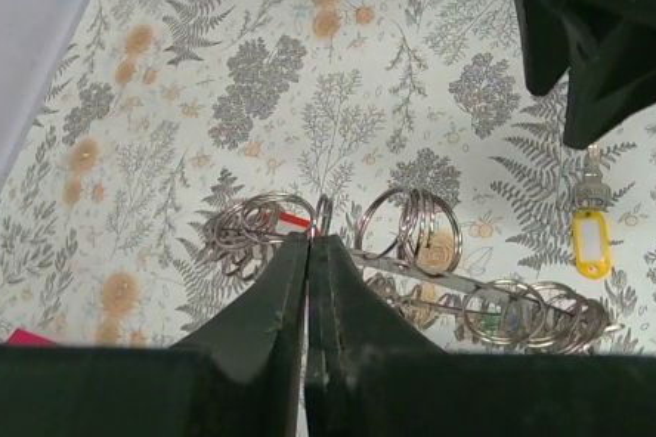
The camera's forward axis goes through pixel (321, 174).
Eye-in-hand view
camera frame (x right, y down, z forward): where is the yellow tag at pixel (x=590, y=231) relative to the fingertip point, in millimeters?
(196, 23, 256)
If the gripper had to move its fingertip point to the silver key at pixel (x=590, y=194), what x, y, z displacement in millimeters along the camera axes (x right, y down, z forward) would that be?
(199, -3, 264)
